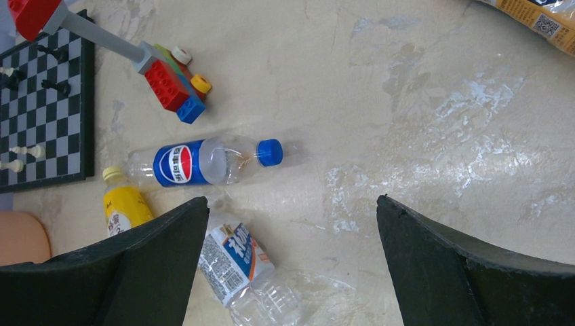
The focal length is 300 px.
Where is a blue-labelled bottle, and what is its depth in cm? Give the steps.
Location: (220, 159)
Opposite edges: (199, 140), (207, 183)
Size in the image = √((207 - 199)² + (183 - 140)²) = 44 px
Actual size ≈ 5.4 cm
Distance = focal length · actual size / size in the image = 300 · 5.4 / 44 = 36.8 cm
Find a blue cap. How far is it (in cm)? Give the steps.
Location: (270, 152)
Opposite edges: (270, 139), (270, 166)
Size in the image = 166 - 139 = 27 px
Actual size ≈ 2.9 cm
Distance = focal length · actual size / size in the image = 300 · 2.9 / 27 = 32.2 cm
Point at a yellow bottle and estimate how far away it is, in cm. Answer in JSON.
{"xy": [126, 210], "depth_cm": 41.3}
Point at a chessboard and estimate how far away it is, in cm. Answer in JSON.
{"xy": [47, 119], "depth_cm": 56.0}
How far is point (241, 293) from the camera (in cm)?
30.1
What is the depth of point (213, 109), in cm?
41.9
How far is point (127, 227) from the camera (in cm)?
39.6
